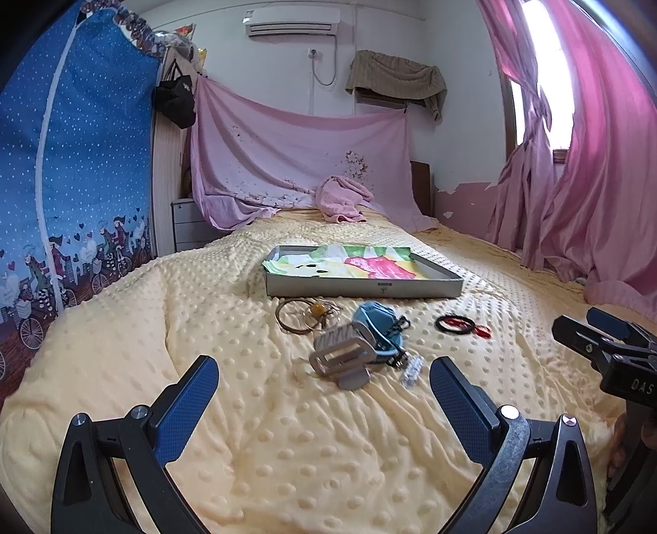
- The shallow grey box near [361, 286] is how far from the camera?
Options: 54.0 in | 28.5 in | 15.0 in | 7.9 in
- 15.0 in
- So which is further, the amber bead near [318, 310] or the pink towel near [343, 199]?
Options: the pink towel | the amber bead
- the pink towel
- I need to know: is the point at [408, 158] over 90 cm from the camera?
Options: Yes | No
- Yes
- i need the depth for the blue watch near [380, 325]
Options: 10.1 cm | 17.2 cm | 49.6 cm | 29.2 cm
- 29.2 cm
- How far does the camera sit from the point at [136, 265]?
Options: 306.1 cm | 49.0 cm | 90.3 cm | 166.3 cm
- 90.3 cm
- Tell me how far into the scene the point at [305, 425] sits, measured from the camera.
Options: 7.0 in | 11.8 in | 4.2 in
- 7.0 in
